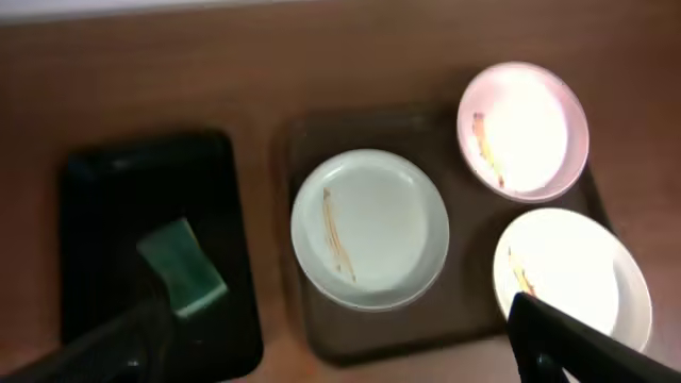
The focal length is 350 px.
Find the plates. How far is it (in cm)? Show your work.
Position in the image: (370, 226)
Endpoints: (370, 149), (370, 311)
Apparent size = 311 − 149 = 162 px
Real size ≈ 19.6 cm
Depth = focal length × real size / apparent size = 350 × 19.6 / 162 = 42.3 cm
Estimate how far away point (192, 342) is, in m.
0.376
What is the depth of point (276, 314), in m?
0.393
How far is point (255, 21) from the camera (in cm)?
51.1
